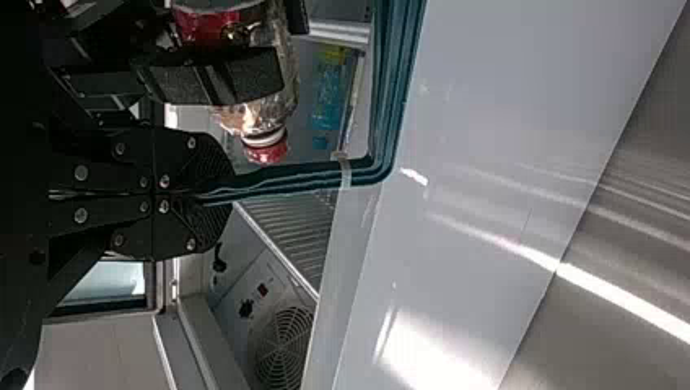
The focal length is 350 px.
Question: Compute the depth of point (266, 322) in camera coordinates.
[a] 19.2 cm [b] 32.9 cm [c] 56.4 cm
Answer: [c] 56.4 cm

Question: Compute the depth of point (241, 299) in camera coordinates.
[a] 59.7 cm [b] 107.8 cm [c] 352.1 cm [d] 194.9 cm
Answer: [a] 59.7 cm

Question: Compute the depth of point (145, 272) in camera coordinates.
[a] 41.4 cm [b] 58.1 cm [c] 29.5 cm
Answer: [b] 58.1 cm

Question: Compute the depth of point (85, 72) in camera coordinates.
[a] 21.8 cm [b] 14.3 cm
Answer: [a] 21.8 cm

